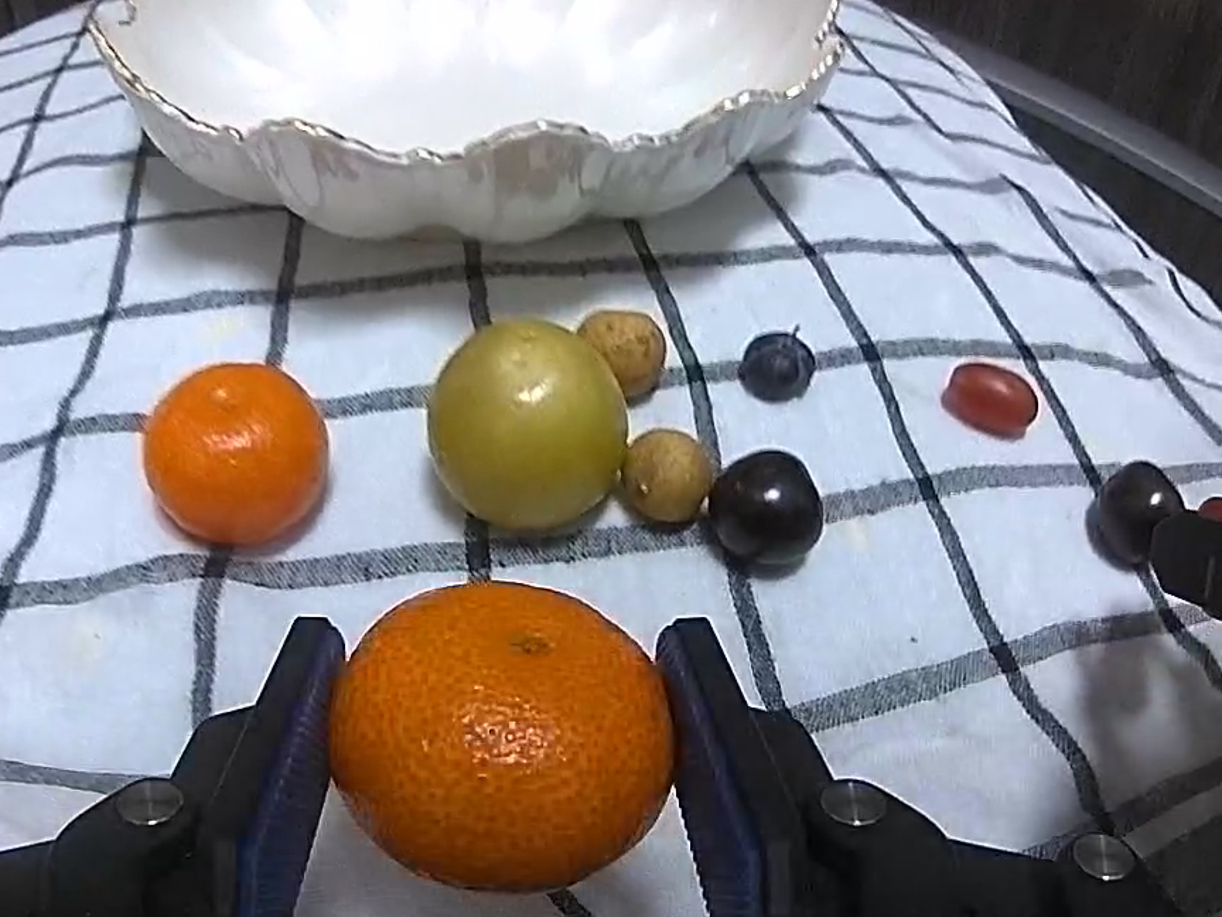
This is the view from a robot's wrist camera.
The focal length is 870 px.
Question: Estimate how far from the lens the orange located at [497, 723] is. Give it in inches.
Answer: roughly 3.7 inches

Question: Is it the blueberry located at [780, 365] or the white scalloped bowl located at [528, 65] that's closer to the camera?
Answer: the blueberry

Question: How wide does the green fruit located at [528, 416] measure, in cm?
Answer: roughly 4.5 centimetres

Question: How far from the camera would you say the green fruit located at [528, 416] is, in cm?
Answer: roughly 18.8 centimetres

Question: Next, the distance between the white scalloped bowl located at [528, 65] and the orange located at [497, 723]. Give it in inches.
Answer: roughly 13.4 inches

